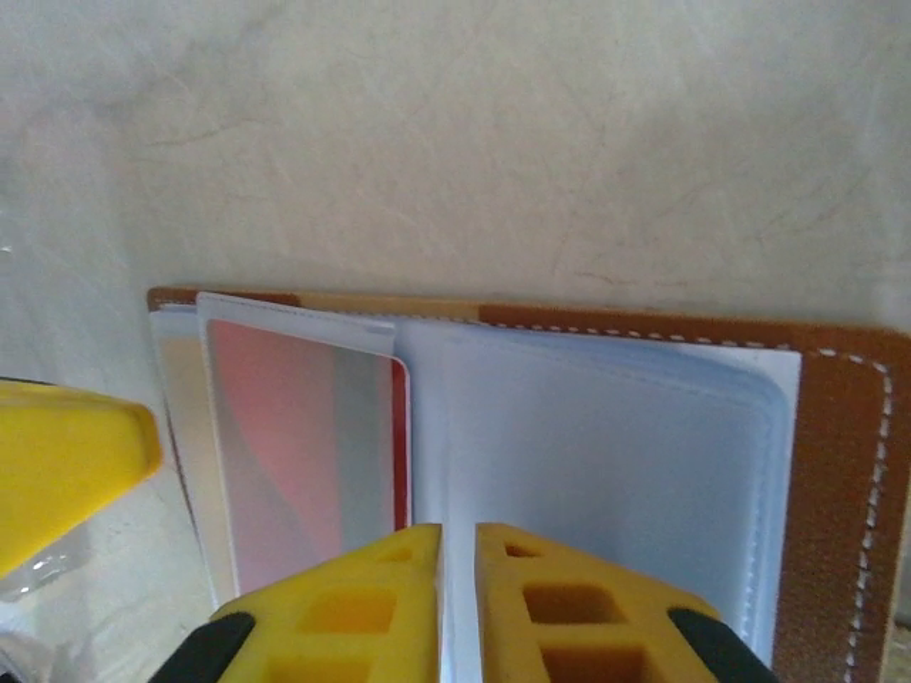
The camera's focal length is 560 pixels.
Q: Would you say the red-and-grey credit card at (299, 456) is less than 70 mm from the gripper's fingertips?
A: Yes
